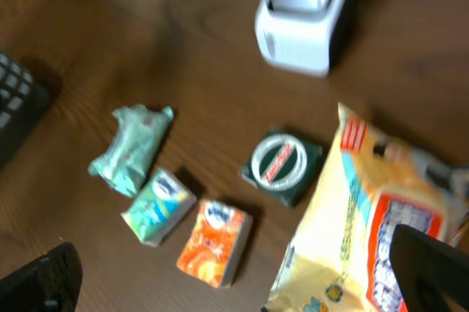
Q: Determine how far the end effector tips are from the teal snack packet at <122, 165>. Reply in plain English.
A: The gap from the gripper tips to the teal snack packet at <122, 165> is around 30.3 centimeters.
